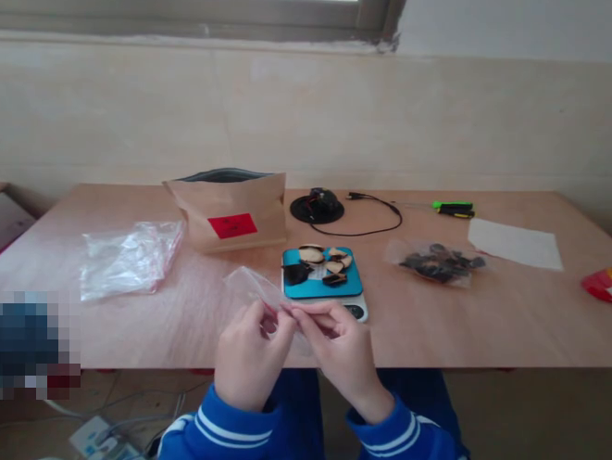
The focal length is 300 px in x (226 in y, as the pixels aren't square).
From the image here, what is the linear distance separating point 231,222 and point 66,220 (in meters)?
0.429

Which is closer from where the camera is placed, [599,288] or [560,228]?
[599,288]

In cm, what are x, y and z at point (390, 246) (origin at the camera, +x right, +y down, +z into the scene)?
(16.8, 4.2, 58.8)

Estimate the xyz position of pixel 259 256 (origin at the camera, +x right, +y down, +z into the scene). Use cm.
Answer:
(-9.0, 6.7, 57.9)

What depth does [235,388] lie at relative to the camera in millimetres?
258

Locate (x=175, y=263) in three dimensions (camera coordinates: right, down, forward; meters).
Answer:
(-0.242, 0.083, 0.553)

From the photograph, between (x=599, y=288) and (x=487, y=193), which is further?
(x=487, y=193)

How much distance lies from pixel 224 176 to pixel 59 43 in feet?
1.309

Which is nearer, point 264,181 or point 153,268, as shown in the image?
point 264,181

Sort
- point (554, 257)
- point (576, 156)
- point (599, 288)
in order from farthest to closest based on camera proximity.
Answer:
1. point (576, 156)
2. point (554, 257)
3. point (599, 288)

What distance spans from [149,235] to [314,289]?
0.344m

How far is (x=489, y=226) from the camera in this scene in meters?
0.639

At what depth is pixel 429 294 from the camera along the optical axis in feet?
1.665

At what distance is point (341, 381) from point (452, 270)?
0.327m

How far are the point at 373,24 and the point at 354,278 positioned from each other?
0.544m

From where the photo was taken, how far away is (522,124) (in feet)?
1.961

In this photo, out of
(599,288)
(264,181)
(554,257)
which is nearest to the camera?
(264,181)

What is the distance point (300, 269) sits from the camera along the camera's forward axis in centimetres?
49.0

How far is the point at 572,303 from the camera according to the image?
504 millimetres

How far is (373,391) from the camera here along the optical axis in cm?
27.5

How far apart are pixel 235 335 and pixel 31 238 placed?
0.582m

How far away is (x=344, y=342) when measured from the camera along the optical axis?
0.282 metres

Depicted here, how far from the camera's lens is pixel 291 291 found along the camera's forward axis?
481 millimetres
